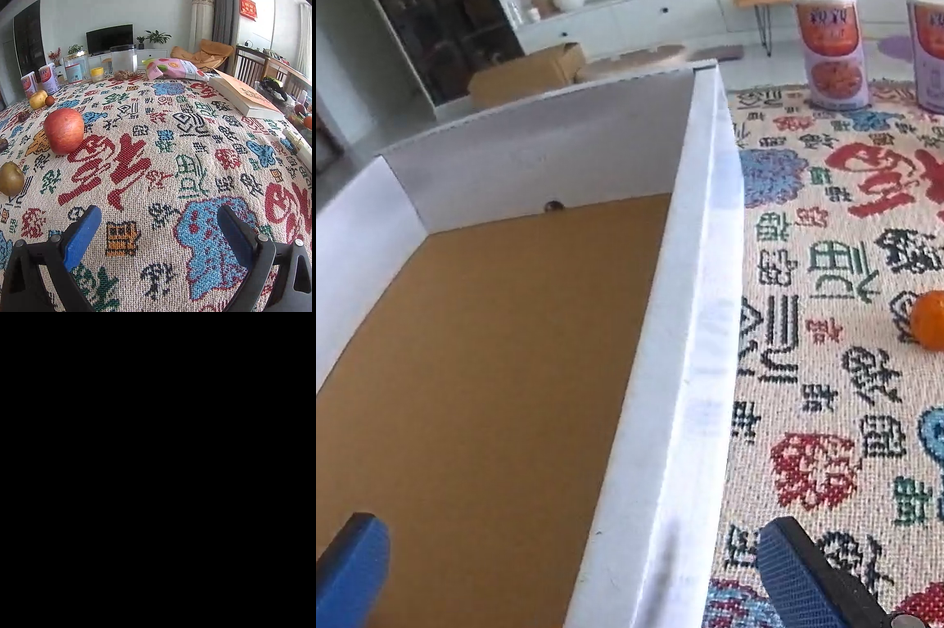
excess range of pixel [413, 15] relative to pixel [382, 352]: 233.9 cm
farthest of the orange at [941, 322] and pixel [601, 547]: the orange at [941, 322]
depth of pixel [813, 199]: 34.7 cm
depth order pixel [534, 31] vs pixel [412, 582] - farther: pixel [534, 31]
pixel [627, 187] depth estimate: 38.1 cm
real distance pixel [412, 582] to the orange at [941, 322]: 28.3 cm
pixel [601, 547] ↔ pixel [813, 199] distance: 31.6 cm
